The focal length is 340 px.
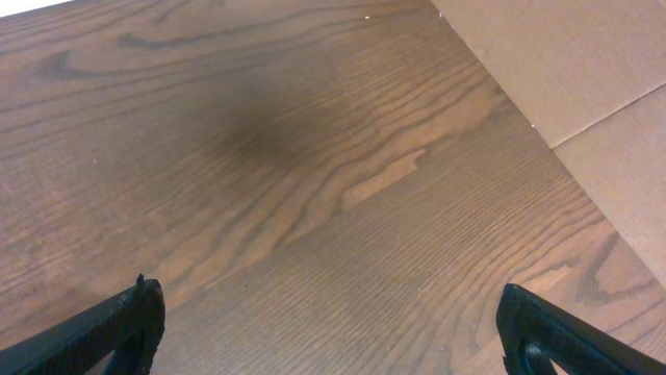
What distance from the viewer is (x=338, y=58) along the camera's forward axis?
408 mm

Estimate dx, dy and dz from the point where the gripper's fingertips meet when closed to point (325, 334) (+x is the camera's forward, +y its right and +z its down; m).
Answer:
(0.204, -0.004, 0.097)

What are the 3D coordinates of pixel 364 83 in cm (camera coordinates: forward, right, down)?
(40.1, 4.1, -12.1)

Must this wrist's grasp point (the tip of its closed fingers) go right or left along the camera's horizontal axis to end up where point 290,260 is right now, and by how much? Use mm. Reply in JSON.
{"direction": "left", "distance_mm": 36}

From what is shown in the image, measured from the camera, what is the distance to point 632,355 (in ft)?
0.195

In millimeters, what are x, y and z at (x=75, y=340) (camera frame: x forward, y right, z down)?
(63, -48, 29)

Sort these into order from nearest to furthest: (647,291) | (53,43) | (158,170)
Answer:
(158,170) < (53,43) < (647,291)

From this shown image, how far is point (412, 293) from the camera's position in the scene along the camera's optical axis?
1.071 feet

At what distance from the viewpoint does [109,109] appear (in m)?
0.333

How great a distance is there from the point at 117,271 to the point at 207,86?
20.1cm

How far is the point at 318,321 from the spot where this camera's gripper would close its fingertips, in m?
0.224

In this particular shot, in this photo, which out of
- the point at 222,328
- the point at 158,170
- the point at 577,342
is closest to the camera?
the point at 577,342

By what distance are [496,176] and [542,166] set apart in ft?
0.230

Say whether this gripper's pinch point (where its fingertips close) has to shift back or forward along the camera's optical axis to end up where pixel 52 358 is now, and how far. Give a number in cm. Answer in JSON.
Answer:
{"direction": "back", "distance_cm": 3.6}

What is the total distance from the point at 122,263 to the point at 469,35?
18.96 inches

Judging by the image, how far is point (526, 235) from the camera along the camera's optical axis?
0.373 m

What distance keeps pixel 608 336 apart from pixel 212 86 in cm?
37.4

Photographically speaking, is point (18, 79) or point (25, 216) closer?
point (25, 216)

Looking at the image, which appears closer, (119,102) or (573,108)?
(119,102)

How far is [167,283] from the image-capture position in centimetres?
28.9

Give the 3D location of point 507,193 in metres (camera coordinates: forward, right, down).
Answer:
(0.387, 0.204, 0.008)

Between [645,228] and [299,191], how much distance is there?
389mm

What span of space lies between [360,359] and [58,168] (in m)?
0.323

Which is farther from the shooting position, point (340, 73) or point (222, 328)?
point (340, 73)

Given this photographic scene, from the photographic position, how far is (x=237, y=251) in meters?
0.309

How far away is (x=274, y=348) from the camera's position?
28.8 centimetres

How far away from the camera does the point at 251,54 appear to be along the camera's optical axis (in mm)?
387
